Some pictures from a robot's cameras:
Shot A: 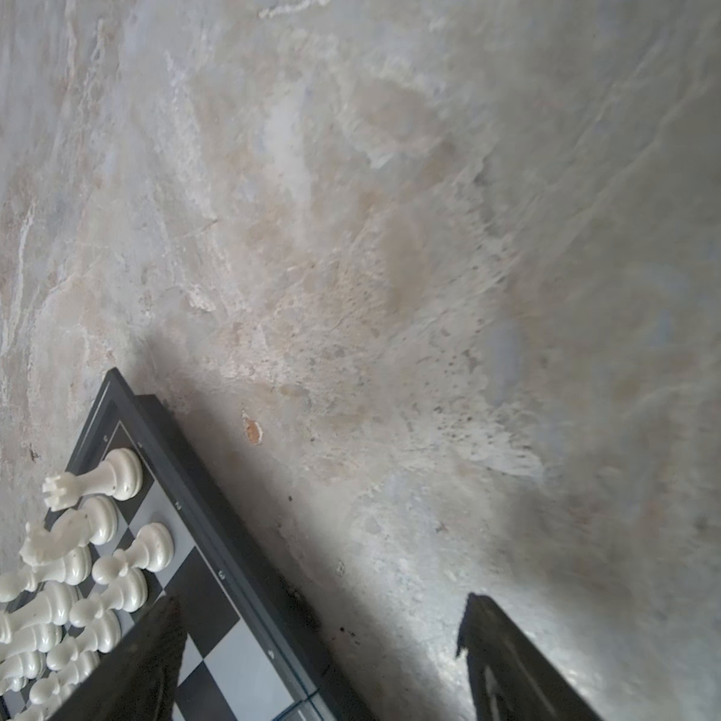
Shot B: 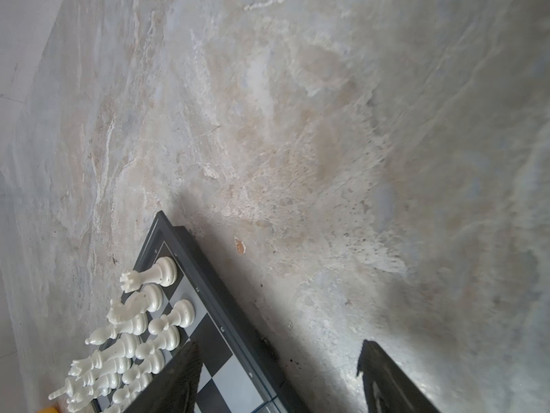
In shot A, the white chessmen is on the left.
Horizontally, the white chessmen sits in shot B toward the left.
